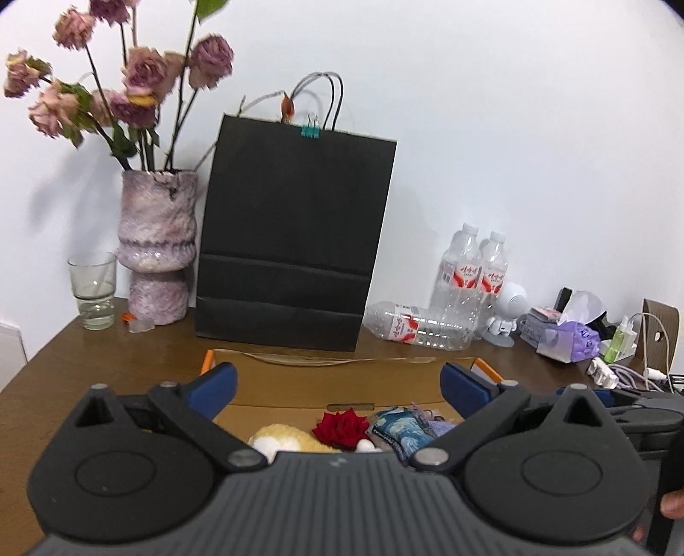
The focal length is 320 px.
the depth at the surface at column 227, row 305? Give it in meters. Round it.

about 0.46 m

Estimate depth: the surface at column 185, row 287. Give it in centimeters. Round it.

about 50 cm

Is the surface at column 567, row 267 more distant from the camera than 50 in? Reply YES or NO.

NO

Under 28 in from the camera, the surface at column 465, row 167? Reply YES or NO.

YES

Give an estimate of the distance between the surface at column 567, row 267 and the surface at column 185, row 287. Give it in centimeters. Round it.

about 89 cm

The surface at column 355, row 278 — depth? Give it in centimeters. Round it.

about 48 cm

